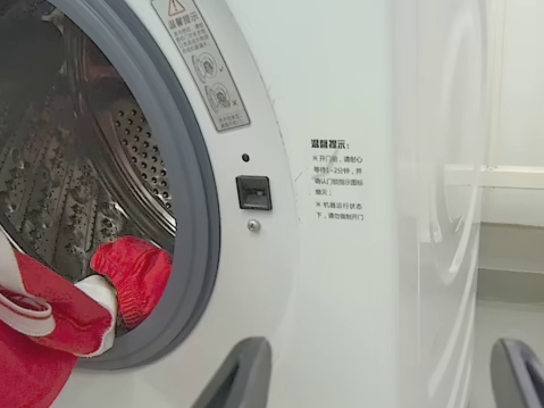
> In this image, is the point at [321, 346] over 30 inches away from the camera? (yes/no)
No
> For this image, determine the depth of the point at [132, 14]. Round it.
14 inches
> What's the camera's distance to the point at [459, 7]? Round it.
16 inches
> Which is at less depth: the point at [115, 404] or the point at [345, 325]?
The point at [345, 325]
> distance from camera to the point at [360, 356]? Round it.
13 inches
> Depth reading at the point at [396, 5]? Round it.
11 inches
